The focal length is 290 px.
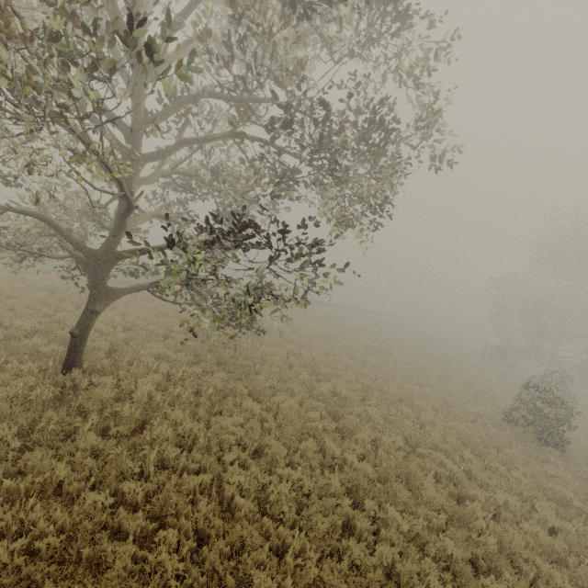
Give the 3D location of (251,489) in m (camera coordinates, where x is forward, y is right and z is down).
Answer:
(6.18, -0.90, 4.10)

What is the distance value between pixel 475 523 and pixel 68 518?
8.63m

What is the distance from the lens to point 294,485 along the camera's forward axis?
6859mm

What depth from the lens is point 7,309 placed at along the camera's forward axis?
11.5 metres

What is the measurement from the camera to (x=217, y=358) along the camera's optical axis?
11.7m

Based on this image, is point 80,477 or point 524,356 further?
point 524,356

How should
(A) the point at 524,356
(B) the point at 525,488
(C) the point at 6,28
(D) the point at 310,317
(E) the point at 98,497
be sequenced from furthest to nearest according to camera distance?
(A) the point at 524,356 → (D) the point at 310,317 → (B) the point at 525,488 → (E) the point at 98,497 → (C) the point at 6,28

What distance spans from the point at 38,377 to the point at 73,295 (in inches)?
301

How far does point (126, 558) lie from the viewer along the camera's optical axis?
13.9ft

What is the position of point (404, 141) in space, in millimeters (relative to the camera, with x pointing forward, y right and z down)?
(8367, 3151, -4327)

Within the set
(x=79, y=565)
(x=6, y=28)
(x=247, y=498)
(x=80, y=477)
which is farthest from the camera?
(x=247, y=498)

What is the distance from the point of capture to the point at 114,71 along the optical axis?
396cm

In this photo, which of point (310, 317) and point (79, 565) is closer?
point (79, 565)

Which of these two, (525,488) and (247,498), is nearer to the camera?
(247,498)

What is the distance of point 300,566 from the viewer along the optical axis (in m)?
5.23

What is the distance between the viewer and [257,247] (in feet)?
19.7

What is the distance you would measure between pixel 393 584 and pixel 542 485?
8249 millimetres

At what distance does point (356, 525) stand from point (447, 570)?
6.69 ft

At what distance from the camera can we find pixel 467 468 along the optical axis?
396 inches

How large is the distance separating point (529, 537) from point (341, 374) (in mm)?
8749

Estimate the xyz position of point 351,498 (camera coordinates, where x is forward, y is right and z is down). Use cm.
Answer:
(720, 141, 501)

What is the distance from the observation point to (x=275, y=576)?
188 inches

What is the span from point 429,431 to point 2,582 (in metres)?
12.6
